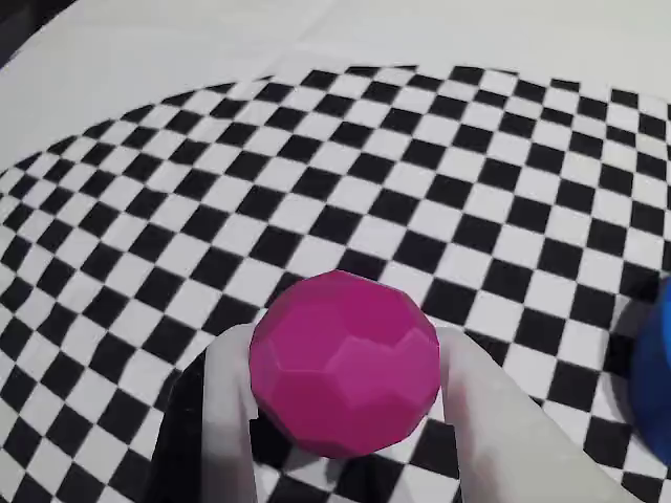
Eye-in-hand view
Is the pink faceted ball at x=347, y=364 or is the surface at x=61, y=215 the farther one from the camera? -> surface at x=61, y=215
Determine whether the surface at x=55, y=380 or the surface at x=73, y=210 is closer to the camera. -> surface at x=55, y=380
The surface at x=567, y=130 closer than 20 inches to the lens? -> Yes.
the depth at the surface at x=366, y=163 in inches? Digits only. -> 11.3
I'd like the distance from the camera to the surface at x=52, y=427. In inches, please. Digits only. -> 7.8
